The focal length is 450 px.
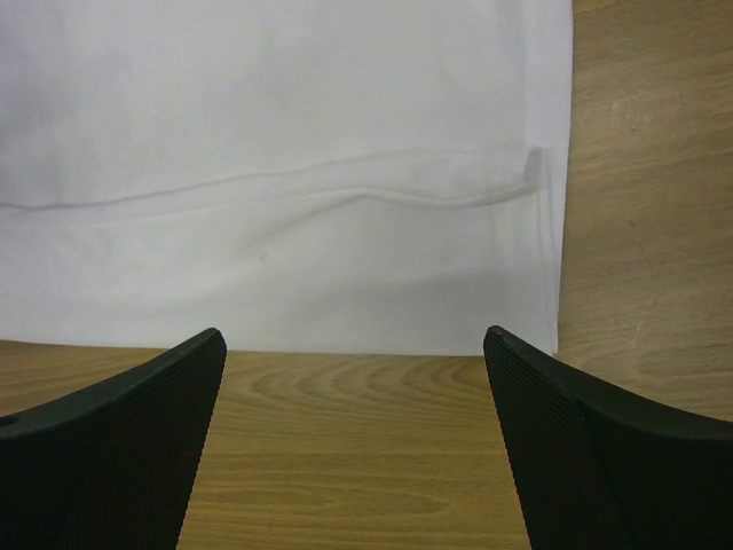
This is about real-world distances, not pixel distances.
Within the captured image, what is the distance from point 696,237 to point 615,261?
33 millimetres

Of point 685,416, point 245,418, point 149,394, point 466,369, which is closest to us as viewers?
point 685,416

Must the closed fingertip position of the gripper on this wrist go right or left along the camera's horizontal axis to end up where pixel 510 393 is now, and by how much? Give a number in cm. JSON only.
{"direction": "right", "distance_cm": 4.4}

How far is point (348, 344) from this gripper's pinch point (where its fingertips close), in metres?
0.094

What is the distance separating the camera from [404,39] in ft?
0.665

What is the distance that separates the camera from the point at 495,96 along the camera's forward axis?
0.198 m

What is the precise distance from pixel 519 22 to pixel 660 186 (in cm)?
9.2

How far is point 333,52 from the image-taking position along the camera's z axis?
0.212 m

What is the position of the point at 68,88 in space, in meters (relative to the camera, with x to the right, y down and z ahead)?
(-0.173, -0.108, 0.255)

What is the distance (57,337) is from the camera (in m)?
0.297

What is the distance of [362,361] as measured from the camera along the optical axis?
24.1 cm

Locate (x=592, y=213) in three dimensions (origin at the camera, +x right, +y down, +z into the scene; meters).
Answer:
(0.098, -0.028, 0.197)

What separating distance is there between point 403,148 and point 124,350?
0.215 meters

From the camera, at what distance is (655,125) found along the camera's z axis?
0.184 metres

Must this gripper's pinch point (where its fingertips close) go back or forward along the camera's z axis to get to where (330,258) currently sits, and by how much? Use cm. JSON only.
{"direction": "forward", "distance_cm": 8.5}

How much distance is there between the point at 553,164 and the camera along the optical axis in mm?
197

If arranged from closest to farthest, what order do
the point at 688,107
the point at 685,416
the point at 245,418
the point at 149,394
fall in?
1. the point at 685,416
2. the point at 149,394
3. the point at 688,107
4. the point at 245,418

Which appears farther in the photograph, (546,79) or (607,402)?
(546,79)

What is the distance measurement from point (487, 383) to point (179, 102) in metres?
0.218

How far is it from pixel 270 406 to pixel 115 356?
0.365 ft

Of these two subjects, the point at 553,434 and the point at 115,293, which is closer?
the point at 553,434

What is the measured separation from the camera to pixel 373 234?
0.225 meters

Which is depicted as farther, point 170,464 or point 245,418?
point 245,418

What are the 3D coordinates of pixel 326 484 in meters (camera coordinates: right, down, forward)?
(-0.025, 0.122, 0.264)

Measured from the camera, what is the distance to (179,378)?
0.114 meters

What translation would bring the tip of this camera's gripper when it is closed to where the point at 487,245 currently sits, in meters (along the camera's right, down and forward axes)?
(0.061, -0.035, 0.063)

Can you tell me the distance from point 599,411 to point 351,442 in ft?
0.646
